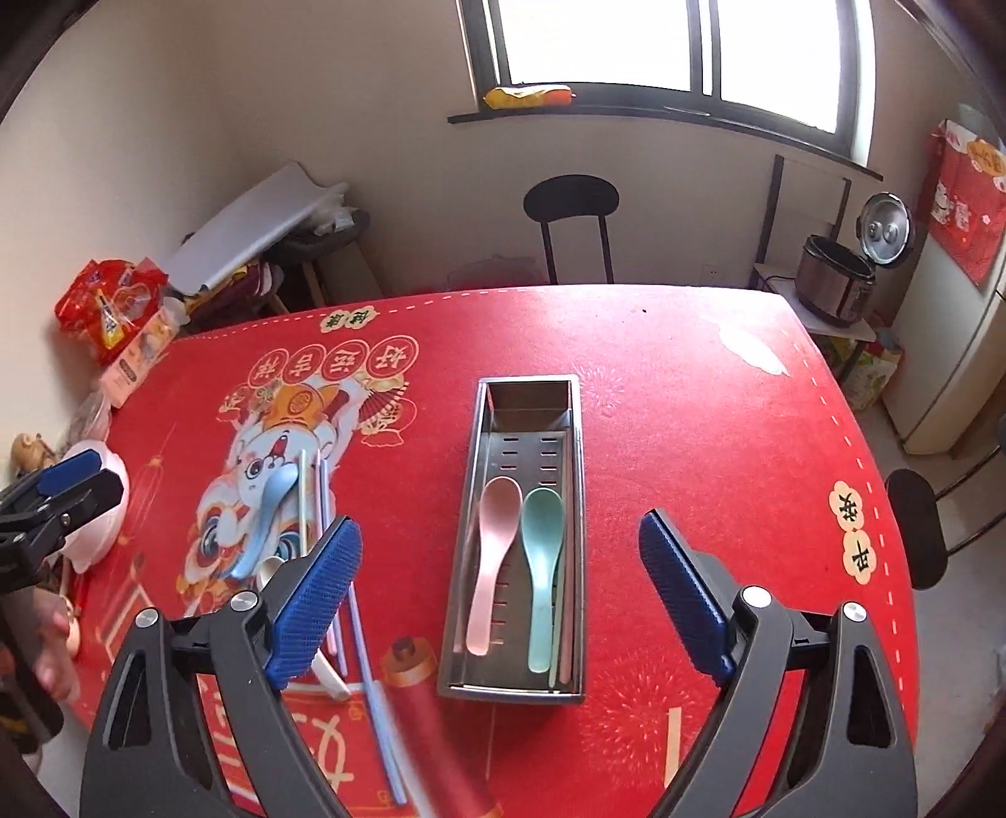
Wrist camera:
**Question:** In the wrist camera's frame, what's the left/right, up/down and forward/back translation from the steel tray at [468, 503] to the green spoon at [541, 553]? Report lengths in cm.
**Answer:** 5.8 centimetres right / 3.9 centimetres down / 0.8 centimetres back

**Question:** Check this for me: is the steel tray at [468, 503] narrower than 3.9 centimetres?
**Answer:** no

